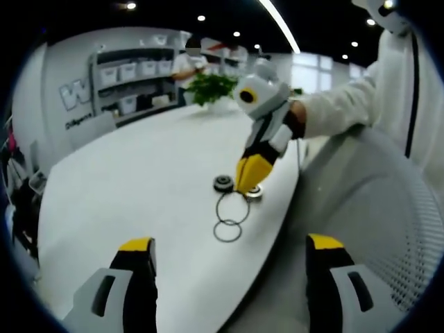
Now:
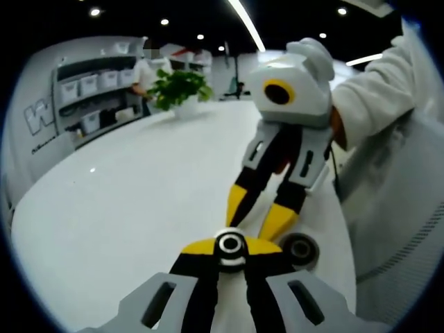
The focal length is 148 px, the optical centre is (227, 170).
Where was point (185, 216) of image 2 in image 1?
[207, 171]
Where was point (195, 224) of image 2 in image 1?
[211, 174]
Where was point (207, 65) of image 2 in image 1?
[243, 61]
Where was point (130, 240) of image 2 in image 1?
[176, 178]
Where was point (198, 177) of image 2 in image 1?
[218, 155]
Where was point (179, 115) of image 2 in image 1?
[212, 110]
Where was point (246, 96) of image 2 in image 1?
hidden
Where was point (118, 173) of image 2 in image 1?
[166, 147]
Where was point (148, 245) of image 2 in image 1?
[186, 181]
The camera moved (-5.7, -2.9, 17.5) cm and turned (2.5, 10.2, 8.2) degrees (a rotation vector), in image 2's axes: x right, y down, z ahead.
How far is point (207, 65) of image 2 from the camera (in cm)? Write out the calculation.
Same point in image 1: (243, 61)
Lens distortion: too large to triangulate
Depth by eye: about 368.3 cm
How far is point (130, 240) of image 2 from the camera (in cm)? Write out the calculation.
Same point in image 1: (176, 178)
Lens distortion: too large to triangulate
Depth by eye: about 13.5 cm
